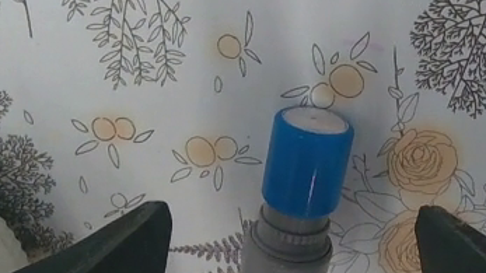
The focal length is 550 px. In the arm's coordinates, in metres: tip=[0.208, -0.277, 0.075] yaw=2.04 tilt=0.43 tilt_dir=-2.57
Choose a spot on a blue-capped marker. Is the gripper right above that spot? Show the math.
Blue-capped marker: at (287, 248)
Going straight down, the gripper lands at: (297, 162)
Offset right in the picture ≈ -0.003 m
Offset up in the picture ≈ -0.033 m
Picture right, in the arm's axes = (cos(yaw), sin(yaw)) = (cos(2.04), sin(2.04)) = (-0.452, 0.892)
Picture up, in the arm's axes = (-sin(yaw), cos(yaw)) = (-0.892, -0.452)
Move = offset right × picture right + offset up × picture up = -0.003 × (-0.452, 0.892) + (-0.033) × (-0.892, -0.452) = (0.031, 0.012) m
Target = tip + move = (0.208, -0.277) + (0.031, 0.012) = (0.239, -0.265) m
Length of the move = √(0.031² + 0.012²) = 0.033 m
Lined up (within 0.02 m)? 0.033 ≥ 0.02, so no
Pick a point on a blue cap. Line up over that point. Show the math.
Blue cap: at (310, 149)
Going straight down, the gripper lands at: (297, 162)
Offset right in the picture ≈ 0.004 m
Offset up in the picture ≈ 0.005 m
Picture right, in the arm's axes = (cos(yaw), sin(yaw)) = (cos(2.04), sin(2.04)) = (-0.452, 0.892)
Picture up, in the arm's axes = (-sin(yaw), cos(yaw)) = (-0.892, -0.452)
Move = offset right × picture right + offset up × picture up = 0.004 × (-0.452, 0.892) + 0.005 × (-0.892, -0.452) = (-0.006, 0.001) m
Target = tip + move = (0.208, -0.277) + (-0.006, 0.001) = (0.202, -0.276) m
Length of the move = √((-0.006)² + 0.001²) = 0.006 m
Already lined up (within 0.02 m)? 0.006 < 0.02, so yes
